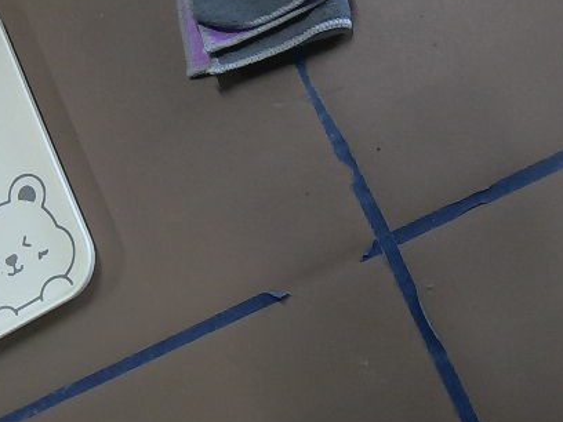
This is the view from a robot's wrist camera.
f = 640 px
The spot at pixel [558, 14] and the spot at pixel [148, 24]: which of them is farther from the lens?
Ranking the spot at pixel [558, 14] and the spot at pixel [148, 24] by depth, the farther comes out as the spot at pixel [148, 24].

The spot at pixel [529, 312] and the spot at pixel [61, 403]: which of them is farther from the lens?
Ranking the spot at pixel [529, 312] and the spot at pixel [61, 403] by depth, the farther comes out as the spot at pixel [61, 403].

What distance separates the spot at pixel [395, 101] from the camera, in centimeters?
Along the camera's viewing axis, the spot at pixel [395, 101] is 42.0 cm out.

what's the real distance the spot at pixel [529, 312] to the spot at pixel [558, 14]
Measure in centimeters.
The distance from the spot at pixel [529, 312] to the spot at pixel [558, 14] is 18.0 cm.

